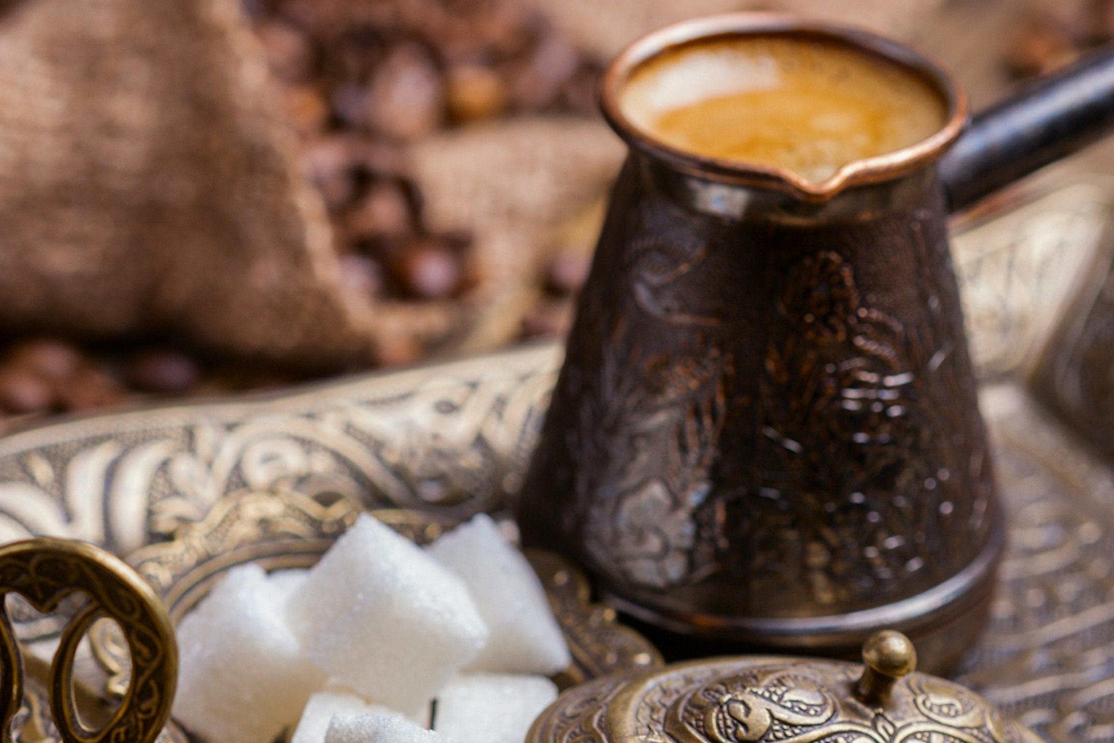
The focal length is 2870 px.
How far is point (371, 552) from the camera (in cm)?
39.5
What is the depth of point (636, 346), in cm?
41.8
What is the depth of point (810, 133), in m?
0.418
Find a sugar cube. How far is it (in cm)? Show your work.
Location: (385, 618)
Edges: (313, 566), (457, 669)
Size in the image = sqrt((457 - 313)^2 + (669 - 566)^2) = 177 px
Actual size: about 2.4 cm
Depth = focal length * actual size / size in the image = 2870 * 2.4 / 177 = 38.9 cm
